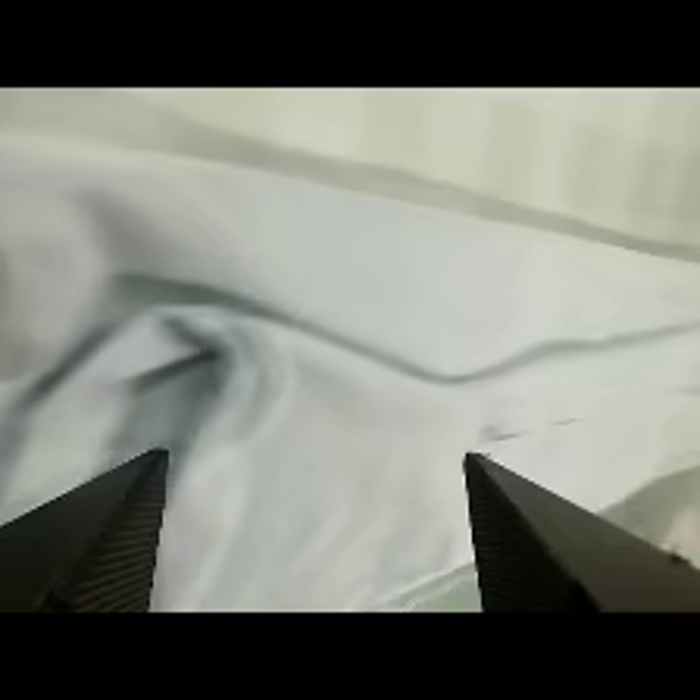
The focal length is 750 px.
Question: How far away from the viewer does pixel column 39, row 314 sit?
1: 14.4 in
2: 8.0 in
Answer: 2

Question: how far is pixel column 460, row 476 from pixel column 260, row 282 in real life
1: 7.7 in
2: 20.5 in
3: 12.6 in
Answer: 1

Question: does pixel column 460, row 476 sit closer to the lens than pixel column 282, row 182 does
1: No
2: Yes
Answer: 1

